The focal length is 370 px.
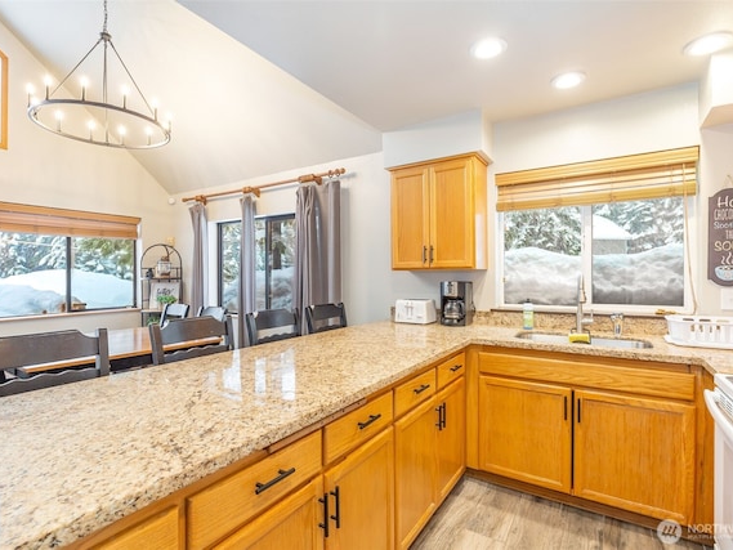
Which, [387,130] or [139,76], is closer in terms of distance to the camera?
[387,130]

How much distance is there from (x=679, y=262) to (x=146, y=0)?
432 centimetres

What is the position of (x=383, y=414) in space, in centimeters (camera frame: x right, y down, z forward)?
(6, 54, 144)

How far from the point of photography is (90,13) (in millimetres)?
3334

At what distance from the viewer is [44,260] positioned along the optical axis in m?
4.28

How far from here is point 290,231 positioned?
163 inches

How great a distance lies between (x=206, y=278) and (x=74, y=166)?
6.52ft

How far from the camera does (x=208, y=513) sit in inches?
32.0

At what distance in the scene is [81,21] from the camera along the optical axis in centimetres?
345

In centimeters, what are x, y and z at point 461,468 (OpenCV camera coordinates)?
(57, 117, 224)

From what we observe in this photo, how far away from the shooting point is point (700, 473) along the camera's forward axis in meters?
1.74

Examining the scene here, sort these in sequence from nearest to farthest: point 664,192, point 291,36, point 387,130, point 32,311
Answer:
point 291,36, point 664,192, point 387,130, point 32,311

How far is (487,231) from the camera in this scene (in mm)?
2840

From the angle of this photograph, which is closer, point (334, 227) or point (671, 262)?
point (671, 262)

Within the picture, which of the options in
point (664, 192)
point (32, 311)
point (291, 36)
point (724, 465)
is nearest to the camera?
point (724, 465)

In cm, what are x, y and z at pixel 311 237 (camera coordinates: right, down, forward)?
(-54, -36, 360)

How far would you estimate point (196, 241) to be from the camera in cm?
478

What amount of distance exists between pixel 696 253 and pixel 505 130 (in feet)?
4.71

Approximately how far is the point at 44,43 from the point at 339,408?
513 centimetres

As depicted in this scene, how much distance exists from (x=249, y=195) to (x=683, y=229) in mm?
3903

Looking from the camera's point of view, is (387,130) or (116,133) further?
(116,133)

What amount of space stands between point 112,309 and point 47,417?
445 cm

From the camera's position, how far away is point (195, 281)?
15.8 feet
